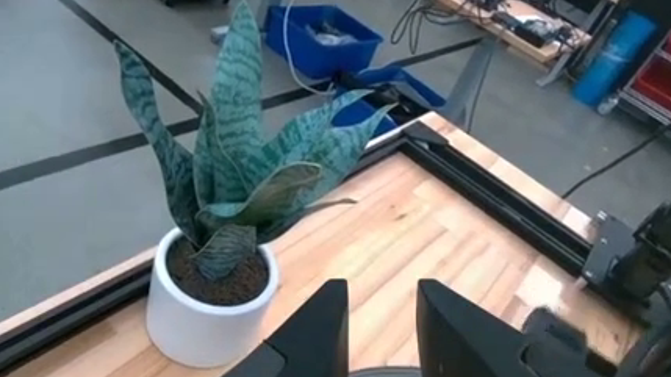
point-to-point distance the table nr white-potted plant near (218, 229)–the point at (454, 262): 35 cm
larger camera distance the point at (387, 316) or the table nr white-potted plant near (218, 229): The point at (387, 316)
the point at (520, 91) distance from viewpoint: 380 cm
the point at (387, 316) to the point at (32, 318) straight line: 31 cm
